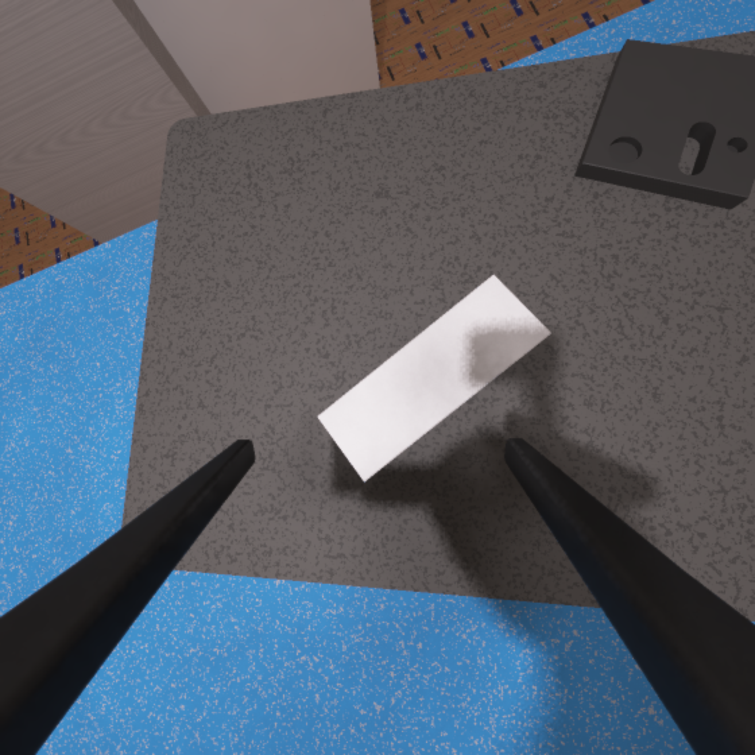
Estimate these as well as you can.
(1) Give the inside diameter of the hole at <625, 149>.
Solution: 0.8in
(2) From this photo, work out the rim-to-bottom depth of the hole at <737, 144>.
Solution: 0.2in
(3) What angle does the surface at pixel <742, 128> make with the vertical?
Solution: 90°
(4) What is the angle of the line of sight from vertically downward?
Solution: 11°
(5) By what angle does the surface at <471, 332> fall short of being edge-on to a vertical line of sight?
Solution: 90°
